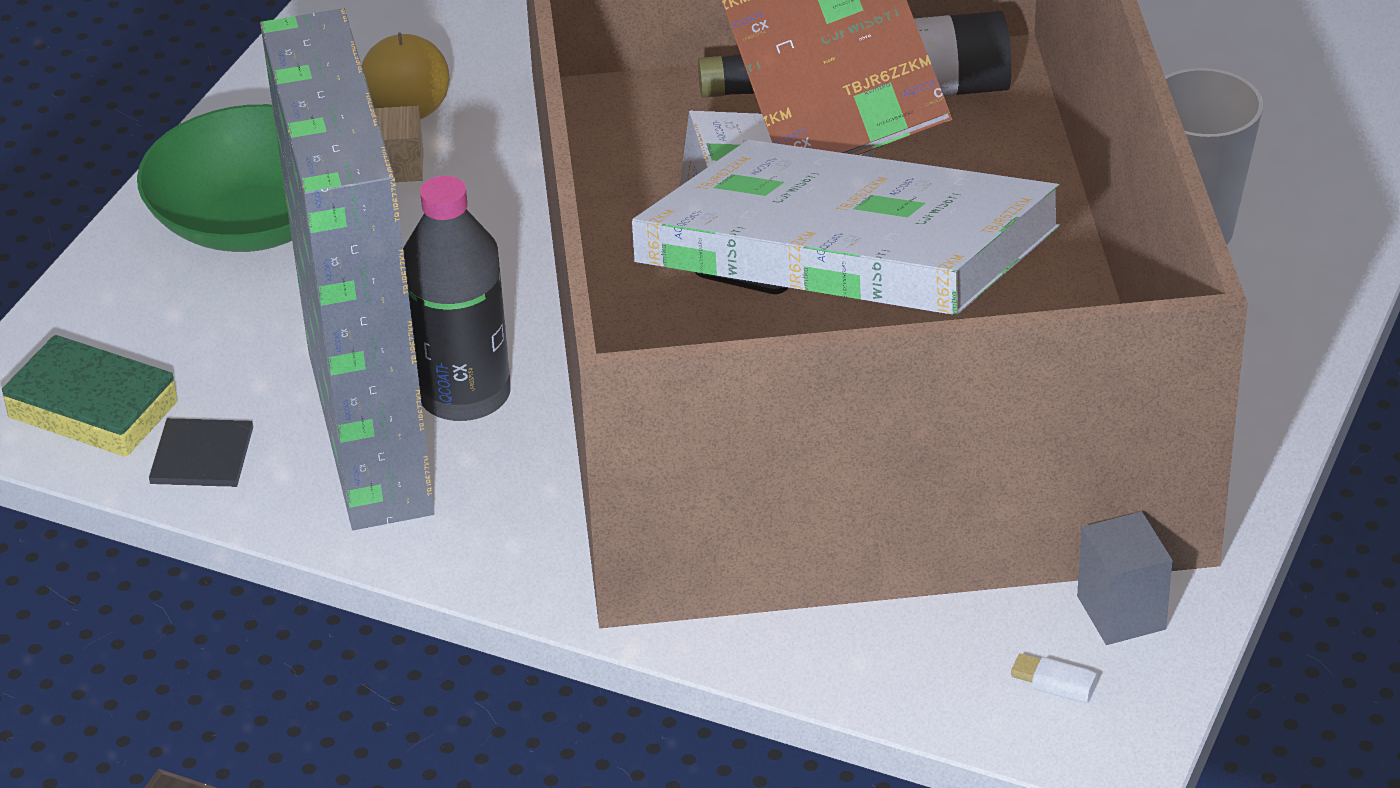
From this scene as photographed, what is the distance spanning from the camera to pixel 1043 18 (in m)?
2.488

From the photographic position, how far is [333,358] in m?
2.049

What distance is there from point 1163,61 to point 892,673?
0.679 m

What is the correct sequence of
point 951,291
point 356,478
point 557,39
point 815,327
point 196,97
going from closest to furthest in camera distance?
point 951,291, point 356,478, point 815,327, point 557,39, point 196,97

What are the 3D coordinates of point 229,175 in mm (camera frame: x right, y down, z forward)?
(-349, -162, 2426)

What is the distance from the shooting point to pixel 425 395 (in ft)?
7.298

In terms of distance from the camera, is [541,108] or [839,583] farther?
[541,108]

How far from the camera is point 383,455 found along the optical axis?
2111 mm

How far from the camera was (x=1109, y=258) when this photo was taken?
7.598ft

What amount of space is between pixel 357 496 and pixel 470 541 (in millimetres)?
79

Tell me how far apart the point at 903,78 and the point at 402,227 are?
16.03 inches

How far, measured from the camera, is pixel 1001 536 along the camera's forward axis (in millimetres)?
2059

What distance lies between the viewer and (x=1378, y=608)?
2983 millimetres

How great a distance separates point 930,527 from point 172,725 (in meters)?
1.090

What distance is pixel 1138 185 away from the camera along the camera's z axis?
2.189 meters

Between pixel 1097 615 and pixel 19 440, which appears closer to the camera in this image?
pixel 1097 615

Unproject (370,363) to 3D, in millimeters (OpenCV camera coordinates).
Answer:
(-207, -19, 2058)
